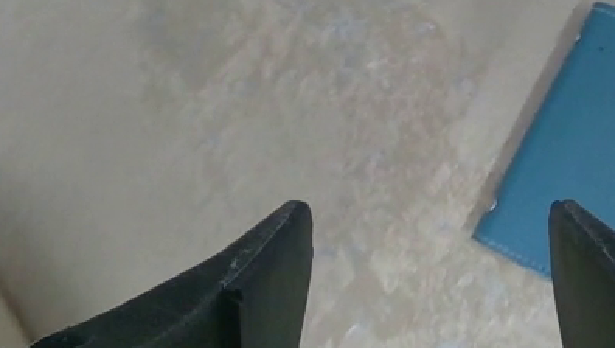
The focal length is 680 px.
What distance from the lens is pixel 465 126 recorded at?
262mm

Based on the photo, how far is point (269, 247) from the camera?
11.6 centimetres

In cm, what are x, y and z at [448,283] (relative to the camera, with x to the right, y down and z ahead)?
(5.6, 4.4, 26.6)

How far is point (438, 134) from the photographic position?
0.26 m

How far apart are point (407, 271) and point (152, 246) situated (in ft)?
0.34

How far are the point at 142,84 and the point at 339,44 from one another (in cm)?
8.1

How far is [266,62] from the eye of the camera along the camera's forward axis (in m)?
0.28

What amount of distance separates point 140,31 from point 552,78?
0.17 metres

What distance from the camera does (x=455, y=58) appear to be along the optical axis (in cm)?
26.2

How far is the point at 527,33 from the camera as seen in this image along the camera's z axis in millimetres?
257

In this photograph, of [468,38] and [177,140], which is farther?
[177,140]

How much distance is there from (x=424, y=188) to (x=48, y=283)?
156mm

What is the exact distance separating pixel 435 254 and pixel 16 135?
175mm

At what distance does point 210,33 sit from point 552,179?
0.15 meters

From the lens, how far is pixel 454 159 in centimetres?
26.4

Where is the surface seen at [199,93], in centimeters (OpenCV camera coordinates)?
(-4.1, -3.2, 28.2)

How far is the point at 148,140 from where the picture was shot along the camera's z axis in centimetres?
28.6

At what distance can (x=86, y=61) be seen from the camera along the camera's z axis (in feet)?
0.95

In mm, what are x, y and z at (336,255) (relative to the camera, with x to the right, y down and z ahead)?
(13, 32, 274)

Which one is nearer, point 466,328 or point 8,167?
point 466,328

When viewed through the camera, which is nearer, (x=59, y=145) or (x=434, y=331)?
(x=434, y=331)
